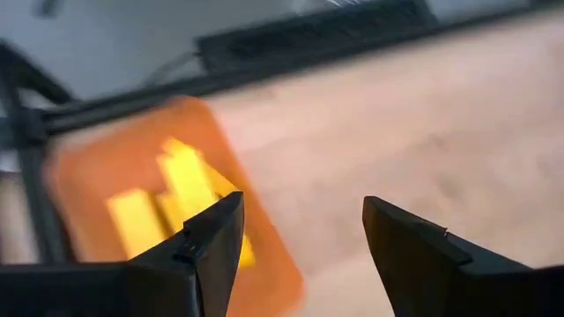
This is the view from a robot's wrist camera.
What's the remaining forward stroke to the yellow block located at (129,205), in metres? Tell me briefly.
The yellow block located at (129,205): 0.11 m.
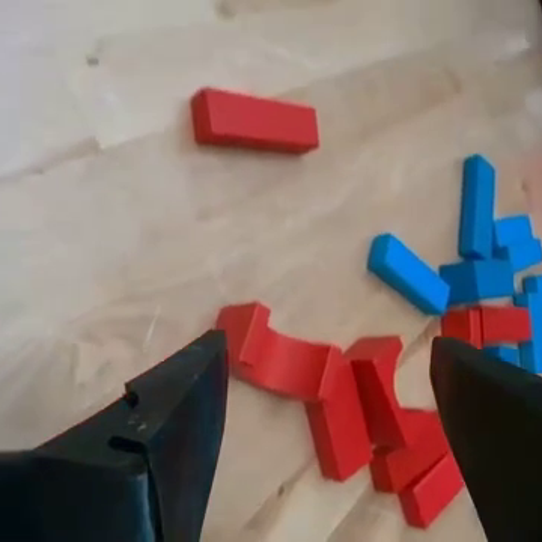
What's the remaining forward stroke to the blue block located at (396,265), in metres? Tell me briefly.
The blue block located at (396,265): 0.21 m.
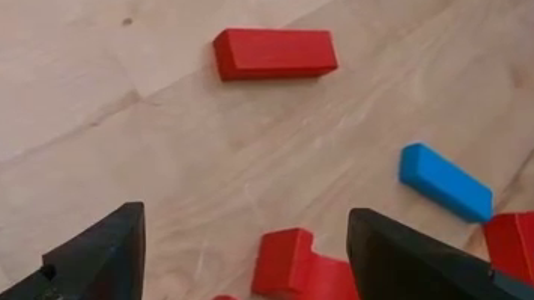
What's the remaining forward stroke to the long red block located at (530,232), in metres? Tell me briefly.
The long red block located at (530,232): 0.20 m.
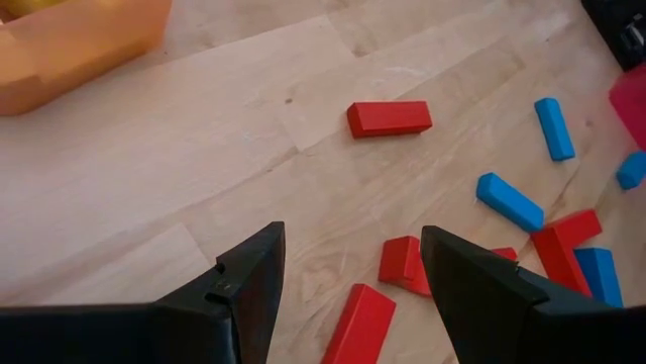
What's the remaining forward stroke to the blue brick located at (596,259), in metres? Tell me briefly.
The blue brick located at (596,259): 0.18 m.
